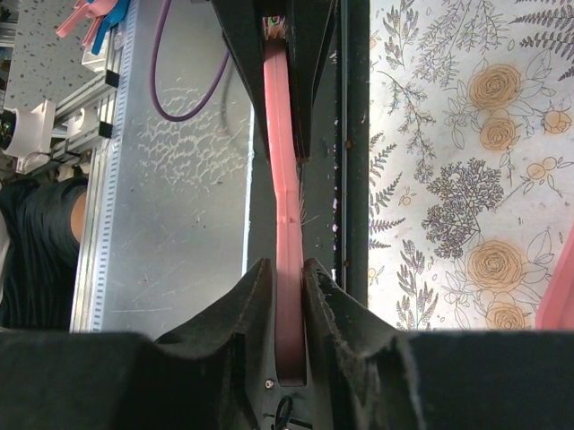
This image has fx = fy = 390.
Check whether the point at (512, 29) lies at a greater depth than the point at (79, 155). Return a boolean.
False
Work out how far the point at (317, 317) is from the camera's viewpoint. [inches]
3.7
Could you estimate how far the point at (28, 24) is from the camera? [inches]
66.7
What distance is the point at (524, 34) from the camera at? [inches]
12.2
The point at (41, 146) and the point at (180, 291): which is further from the camera?
point at (41, 146)
I need the actual distance from the point at (512, 29) to the point at (41, 146), not the on-screen one. [inches]
36.7
